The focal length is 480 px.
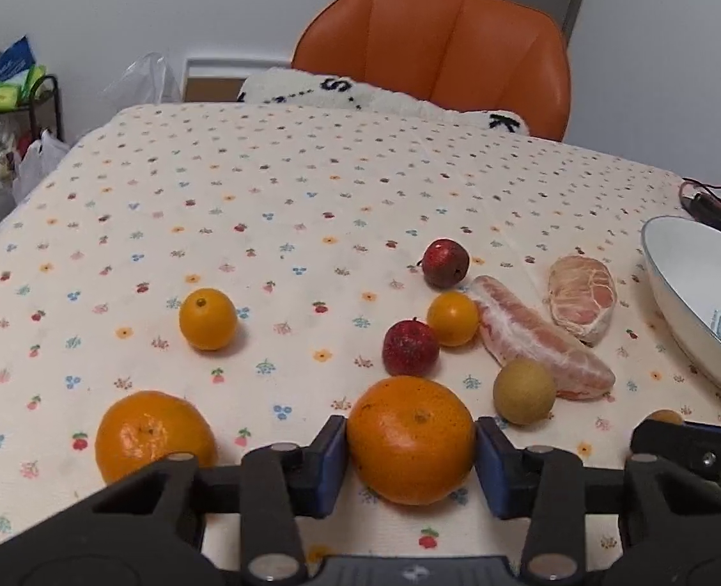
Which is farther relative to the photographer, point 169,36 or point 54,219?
point 169,36

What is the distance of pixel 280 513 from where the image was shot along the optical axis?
0.251ft

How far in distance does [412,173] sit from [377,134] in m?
0.087

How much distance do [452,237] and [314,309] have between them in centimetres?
11.6

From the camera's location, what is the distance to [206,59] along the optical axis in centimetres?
148.2

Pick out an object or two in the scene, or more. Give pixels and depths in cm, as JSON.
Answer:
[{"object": "large mandarin", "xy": [412, 441], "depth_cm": 13.0}, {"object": "orange chair", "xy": [437, 41], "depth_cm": 76.7}]

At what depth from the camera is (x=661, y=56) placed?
43.12 inches

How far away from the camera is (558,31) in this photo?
68.8cm

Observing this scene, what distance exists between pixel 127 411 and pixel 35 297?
12.6 cm

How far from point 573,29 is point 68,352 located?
195.0cm

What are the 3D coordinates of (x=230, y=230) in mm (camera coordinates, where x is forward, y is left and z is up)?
(272, 77, 37)

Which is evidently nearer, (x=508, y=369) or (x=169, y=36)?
(x=508, y=369)

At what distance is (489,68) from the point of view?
740mm

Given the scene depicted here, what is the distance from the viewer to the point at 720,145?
92.2 cm

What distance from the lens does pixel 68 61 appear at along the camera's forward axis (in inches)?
53.76

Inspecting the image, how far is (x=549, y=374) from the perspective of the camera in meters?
0.185

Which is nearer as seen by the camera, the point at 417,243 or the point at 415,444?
the point at 415,444

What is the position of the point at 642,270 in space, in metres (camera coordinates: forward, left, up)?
(0.313, -0.211, 0.019)
